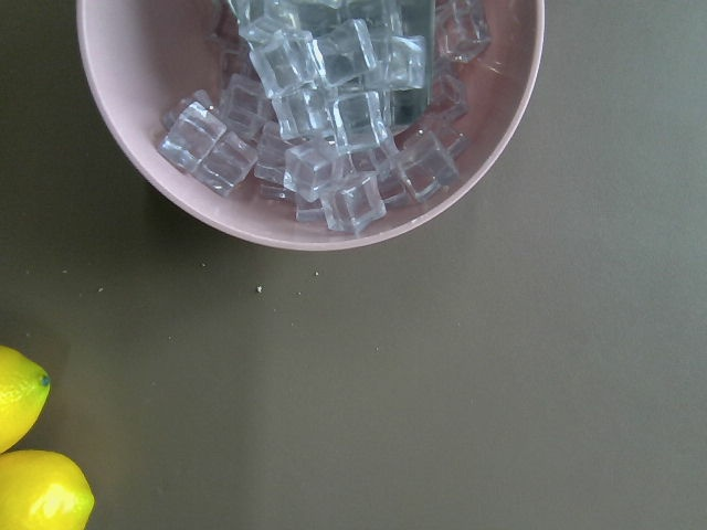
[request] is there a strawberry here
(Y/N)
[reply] N
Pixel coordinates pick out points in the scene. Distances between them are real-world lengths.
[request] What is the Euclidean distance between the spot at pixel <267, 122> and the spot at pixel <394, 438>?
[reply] About 21.4 cm.
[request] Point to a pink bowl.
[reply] <144, 155>
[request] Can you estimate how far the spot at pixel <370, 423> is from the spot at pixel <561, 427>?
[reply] Somewhere around 12.7 cm.
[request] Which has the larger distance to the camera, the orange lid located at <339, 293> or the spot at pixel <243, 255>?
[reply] I'd need a view that shows the orange lid, and this one doesn't.
